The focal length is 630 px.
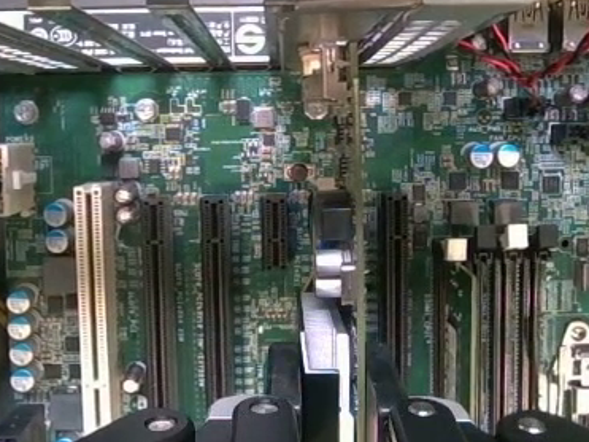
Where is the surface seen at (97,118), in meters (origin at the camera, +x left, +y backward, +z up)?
(0.068, -0.212, 0.035)

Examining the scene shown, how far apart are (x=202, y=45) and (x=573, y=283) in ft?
0.510

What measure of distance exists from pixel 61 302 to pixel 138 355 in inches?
1.28

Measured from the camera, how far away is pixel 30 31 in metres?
0.131

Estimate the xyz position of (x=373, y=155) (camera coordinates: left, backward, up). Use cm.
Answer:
(-2.7, -21.6, 2.3)

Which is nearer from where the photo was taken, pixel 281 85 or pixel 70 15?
pixel 70 15

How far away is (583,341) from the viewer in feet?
0.745

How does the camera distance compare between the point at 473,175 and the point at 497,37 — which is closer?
the point at 497,37

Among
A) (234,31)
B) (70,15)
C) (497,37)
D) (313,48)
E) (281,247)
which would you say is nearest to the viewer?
(70,15)

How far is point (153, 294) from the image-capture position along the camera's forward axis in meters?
0.217

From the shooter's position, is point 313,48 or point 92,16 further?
point 313,48

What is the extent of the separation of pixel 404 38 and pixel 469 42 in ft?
0.223

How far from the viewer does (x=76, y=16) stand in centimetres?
11.4

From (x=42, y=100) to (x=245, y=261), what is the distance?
3.50 inches

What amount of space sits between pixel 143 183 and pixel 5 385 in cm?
9.3

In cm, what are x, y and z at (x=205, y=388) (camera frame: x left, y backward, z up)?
(3.1, -22.4, -5.8)

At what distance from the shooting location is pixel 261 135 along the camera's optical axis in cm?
21.4

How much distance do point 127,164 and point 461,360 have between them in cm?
13.6

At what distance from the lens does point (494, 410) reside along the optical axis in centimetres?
23.1

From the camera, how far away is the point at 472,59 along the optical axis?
211 mm

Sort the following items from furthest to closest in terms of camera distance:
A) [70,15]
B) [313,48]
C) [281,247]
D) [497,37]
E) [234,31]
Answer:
[281,247]
[497,37]
[313,48]
[234,31]
[70,15]

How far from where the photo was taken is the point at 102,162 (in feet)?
0.702

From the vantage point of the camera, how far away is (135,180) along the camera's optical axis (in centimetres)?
21.5
